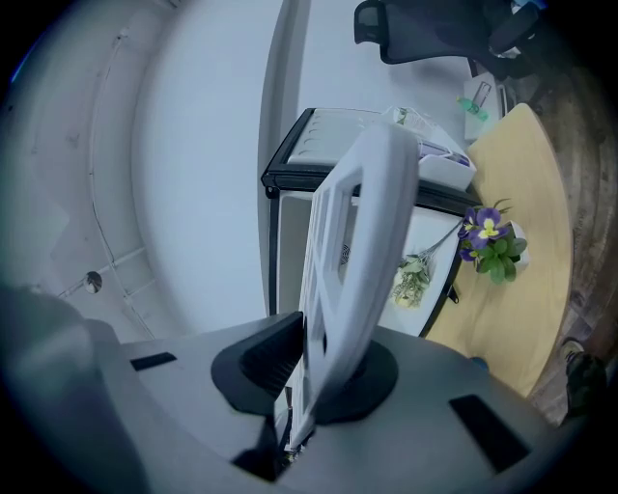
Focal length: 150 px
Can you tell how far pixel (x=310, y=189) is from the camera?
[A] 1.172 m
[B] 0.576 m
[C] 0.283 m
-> [C] 0.283 m
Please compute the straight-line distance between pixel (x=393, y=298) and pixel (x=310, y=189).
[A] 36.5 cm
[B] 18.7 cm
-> [A] 36.5 cm
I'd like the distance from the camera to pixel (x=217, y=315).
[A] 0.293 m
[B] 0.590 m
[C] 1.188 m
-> [C] 1.188 m
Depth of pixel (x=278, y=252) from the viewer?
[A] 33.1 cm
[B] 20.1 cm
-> [A] 33.1 cm
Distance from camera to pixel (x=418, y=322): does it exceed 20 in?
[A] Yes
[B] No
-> [B] No
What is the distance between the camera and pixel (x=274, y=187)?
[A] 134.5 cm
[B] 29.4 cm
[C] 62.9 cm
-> [B] 29.4 cm
